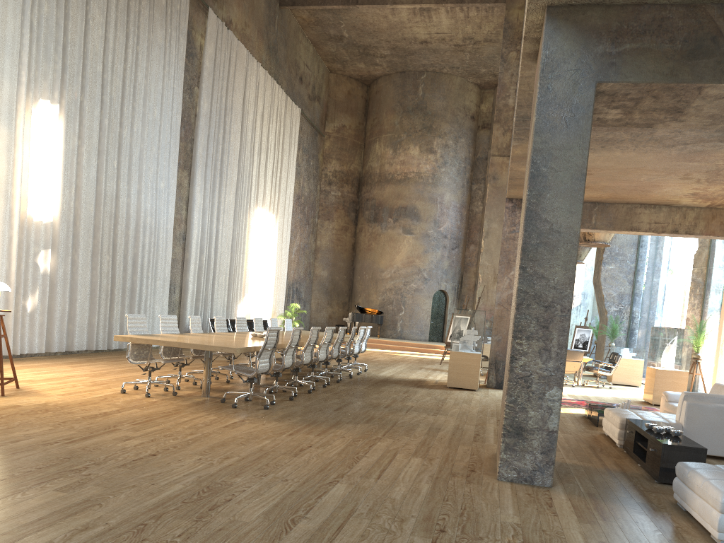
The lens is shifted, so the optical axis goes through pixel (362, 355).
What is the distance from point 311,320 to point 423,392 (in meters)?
17.1

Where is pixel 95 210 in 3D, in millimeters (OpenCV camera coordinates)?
(-5249, -2855, 12219)

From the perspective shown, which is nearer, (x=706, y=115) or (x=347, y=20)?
(x=706, y=115)

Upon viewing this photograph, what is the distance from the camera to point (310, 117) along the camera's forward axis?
82.0 ft

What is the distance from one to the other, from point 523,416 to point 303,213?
21469 millimetres

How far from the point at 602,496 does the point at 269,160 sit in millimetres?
18192

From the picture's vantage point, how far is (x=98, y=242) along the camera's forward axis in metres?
12.3

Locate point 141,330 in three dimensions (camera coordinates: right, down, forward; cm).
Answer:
(-292, -33, 822)

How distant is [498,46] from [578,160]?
68.3ft

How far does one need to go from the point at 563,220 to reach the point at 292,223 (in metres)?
20.0

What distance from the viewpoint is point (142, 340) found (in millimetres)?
7483

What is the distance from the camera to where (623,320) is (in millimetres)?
18197

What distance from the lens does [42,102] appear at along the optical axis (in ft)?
34.6

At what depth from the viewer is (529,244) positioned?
5.06 m

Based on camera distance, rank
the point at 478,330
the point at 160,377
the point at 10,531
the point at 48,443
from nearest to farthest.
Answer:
the point at 10,531 → the point at 48,443 → the point at 160,377 → the point at 478,330

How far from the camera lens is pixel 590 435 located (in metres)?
7.93

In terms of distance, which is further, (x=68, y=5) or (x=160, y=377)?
(x=68, y=5)

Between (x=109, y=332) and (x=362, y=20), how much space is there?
1534 cm

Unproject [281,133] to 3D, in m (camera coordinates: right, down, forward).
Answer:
(-2.80, -7.65, 21.46)

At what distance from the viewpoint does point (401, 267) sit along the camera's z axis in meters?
26.4

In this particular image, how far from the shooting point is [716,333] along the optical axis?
76.1ft

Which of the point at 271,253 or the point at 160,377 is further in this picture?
the point at 271,253

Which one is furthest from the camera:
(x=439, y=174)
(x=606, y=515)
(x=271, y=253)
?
(x=439, y=174)
